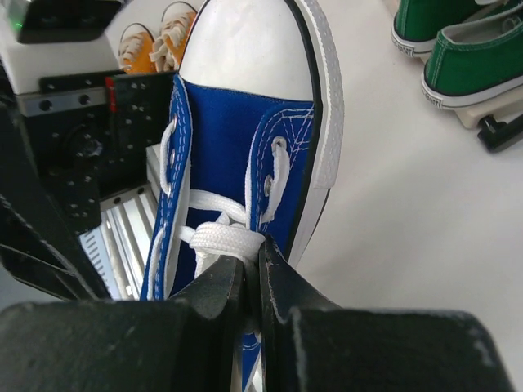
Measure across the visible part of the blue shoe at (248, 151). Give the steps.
True span ≈ 8.4 cm
Opposite edges: (162, 140), (337, 164)
Span in the image = √((337 − 162)² + (164 − 140)²) = 177 px
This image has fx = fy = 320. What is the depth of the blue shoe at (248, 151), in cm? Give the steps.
Distance = focal length × true span / span in the image = 320 × 8.4 / 177 = 15.2 cm
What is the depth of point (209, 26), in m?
0.147
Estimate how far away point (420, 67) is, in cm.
38.4
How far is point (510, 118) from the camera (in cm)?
31.6
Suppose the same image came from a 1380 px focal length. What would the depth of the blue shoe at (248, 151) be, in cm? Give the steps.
Distance = focal length × true span / span in the image = 1380 × 8.4 / 177 = 65.5 cm
